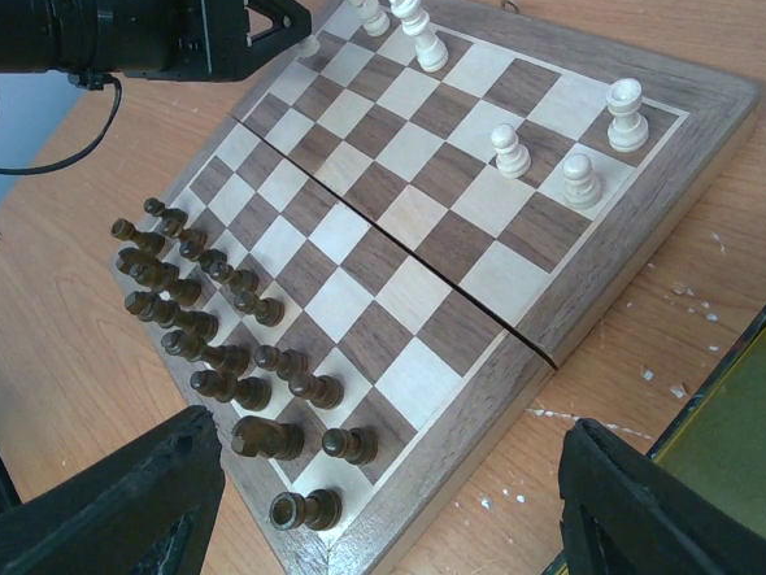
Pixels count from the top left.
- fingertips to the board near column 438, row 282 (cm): 15
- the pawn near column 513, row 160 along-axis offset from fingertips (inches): 6
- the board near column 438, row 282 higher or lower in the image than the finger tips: higher
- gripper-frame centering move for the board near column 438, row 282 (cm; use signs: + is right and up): (2, -5)
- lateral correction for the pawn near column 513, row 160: right
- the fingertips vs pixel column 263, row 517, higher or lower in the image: higher
